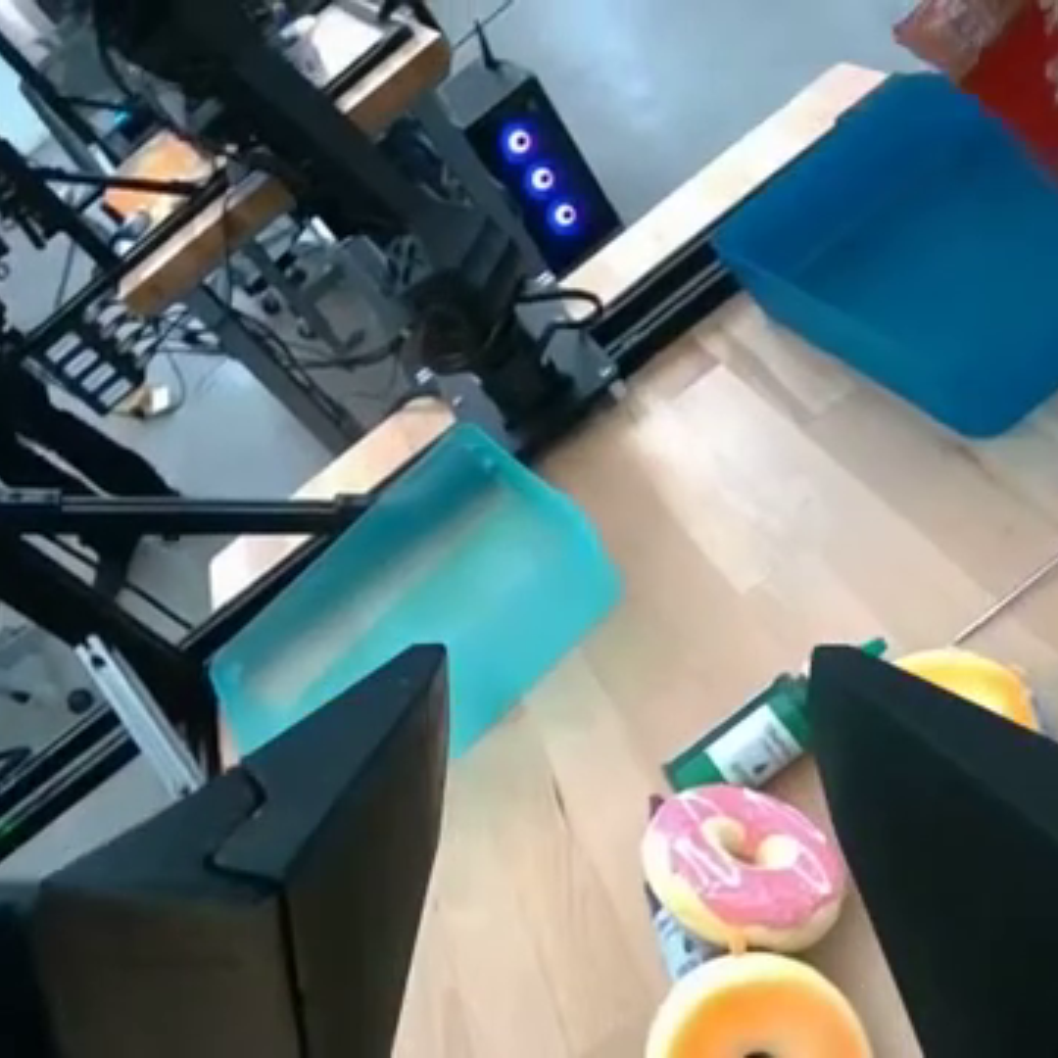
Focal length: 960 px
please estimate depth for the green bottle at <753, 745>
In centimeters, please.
That's 44.2 centimeters.
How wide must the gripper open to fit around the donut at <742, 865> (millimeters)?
80 millimeters, roughly.
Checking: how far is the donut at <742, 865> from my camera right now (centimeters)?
Around 37.9 centimeters.
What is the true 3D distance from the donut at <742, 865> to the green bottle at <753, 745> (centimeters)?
It comes to 7.3 centimeters.
